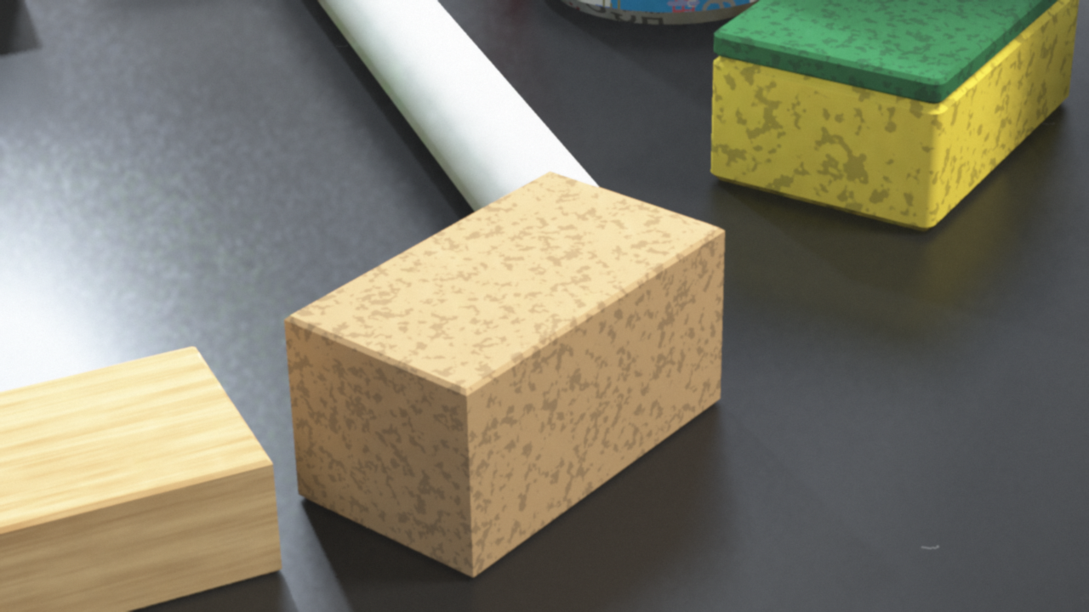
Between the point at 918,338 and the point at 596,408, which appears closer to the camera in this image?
the point at 596,408

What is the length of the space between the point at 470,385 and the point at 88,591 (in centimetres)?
7.4

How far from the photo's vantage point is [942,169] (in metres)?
0.506

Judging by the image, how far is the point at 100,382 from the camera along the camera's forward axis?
16.29 inches

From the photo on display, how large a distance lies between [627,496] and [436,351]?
2.09 inches

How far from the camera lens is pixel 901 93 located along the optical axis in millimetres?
498

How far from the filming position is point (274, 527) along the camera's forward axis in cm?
39.7

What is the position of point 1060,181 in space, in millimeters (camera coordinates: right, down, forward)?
(122, -29, 534)

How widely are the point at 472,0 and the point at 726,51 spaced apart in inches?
5.51

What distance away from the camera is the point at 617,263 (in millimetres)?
419

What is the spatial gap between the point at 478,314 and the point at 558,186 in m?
0.053

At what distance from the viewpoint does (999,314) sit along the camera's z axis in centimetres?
47.9

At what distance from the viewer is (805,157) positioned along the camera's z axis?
519 mm

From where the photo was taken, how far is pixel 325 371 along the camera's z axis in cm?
40.2

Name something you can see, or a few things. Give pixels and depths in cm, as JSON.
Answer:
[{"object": "box", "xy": [505, 367], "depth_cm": 38.7}]

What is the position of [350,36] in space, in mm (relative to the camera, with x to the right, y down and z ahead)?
(-50, -70, 587)

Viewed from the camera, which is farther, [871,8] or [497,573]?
[871,8]

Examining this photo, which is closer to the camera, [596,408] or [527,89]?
[596,408]
